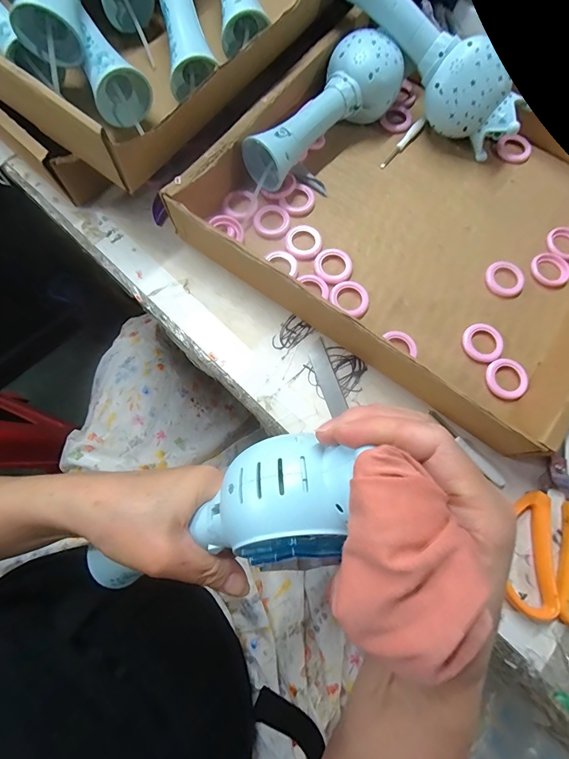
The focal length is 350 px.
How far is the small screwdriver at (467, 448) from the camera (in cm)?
31.3
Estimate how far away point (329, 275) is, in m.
0.344
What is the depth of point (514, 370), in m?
0.319
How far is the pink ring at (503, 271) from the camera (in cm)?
34.9
